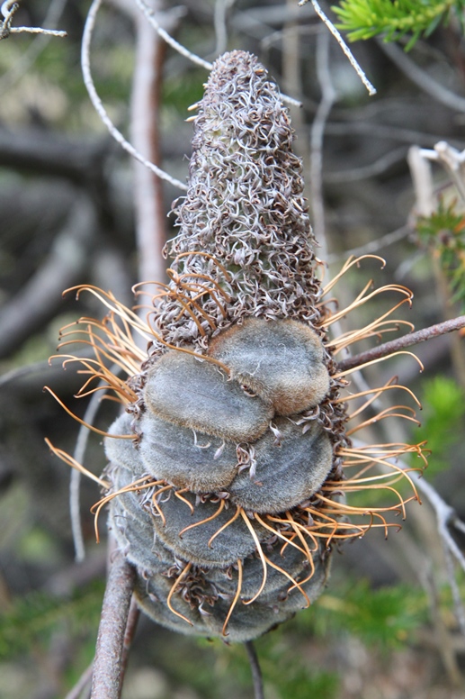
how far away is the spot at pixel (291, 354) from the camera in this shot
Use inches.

approx. 7.4 in

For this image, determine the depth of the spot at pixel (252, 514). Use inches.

approx. 7.4 in

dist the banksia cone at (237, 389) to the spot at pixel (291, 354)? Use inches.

approx. 0.5 in

